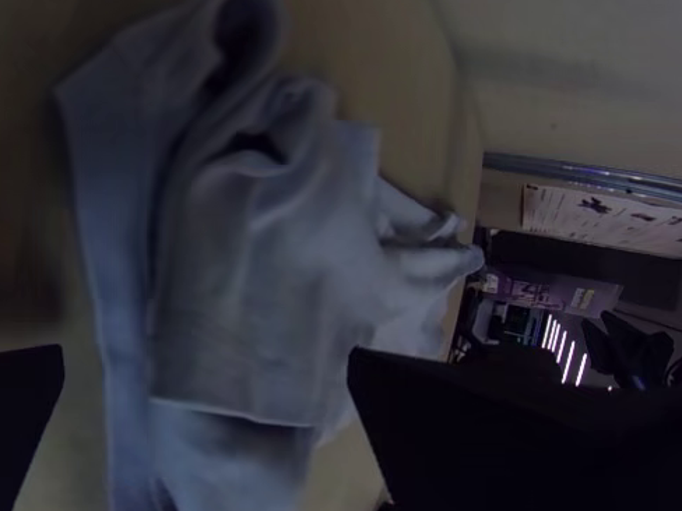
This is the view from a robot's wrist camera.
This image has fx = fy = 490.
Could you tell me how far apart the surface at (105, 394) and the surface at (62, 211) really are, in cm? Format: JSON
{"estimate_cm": 6.2}
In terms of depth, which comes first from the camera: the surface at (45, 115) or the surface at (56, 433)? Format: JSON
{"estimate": "surface at (45, 115)"}
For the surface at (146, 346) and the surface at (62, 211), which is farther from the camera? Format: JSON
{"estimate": "surface at (146, 346)"}
